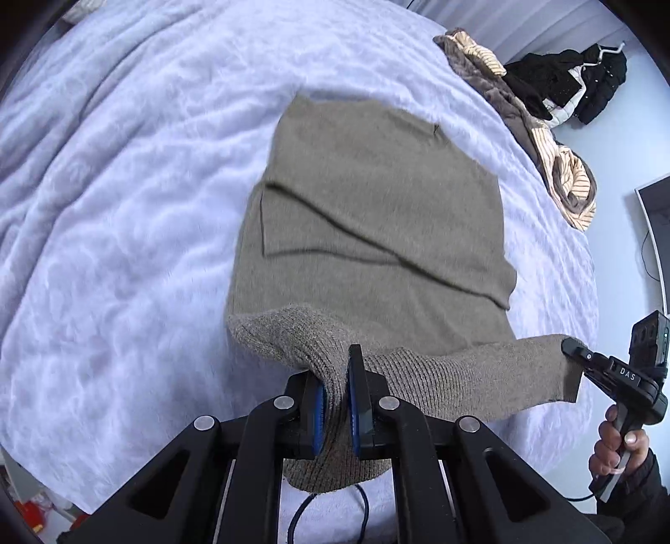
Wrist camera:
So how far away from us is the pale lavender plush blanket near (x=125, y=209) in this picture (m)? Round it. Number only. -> 0.23
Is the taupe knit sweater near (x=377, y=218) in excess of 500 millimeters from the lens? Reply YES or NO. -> NO
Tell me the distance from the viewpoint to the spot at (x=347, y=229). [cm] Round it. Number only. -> 31
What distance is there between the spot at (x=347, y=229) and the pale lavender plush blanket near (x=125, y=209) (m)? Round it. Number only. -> 0.29
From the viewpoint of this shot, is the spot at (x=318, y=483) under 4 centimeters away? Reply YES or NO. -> NO
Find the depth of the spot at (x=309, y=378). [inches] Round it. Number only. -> 4
